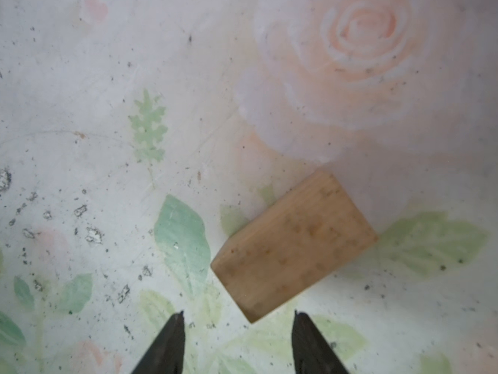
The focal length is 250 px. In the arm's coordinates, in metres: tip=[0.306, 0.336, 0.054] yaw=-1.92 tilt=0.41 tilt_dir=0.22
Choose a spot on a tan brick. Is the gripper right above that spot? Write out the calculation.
Tan brick: pixel (294, 246)
Going straight down, the gripper lands at: (242, 308)
Error right in the picture: about 0.020 m
Error up in the picture: about 0.026 m
Picture right, in the arm's axes = (cos(yaw), sin(yaw)) = (cos(-1.92), sin(-1.92)) = (-0.342, -0.940)
Picture up, in the arm's axes = (-sin(yaw), cos(yaw)) = (0.940, -0.342)
Move = error right * picture right + error up * picture up = 0.020 * (-0.342, -0.940) + 0.026 * (0.940, -0.342) = (0.018, -0.028) m
Target = tip + move = (0.306, 0.336) + (0.018, -0.028) = (0.324, 0.308) m
Distance to move = sqrt(0.018^2 + (-0.028)^2) = 0.033 m
Lined up (within 0.02 m)? 0.033 >= 0.02, so no
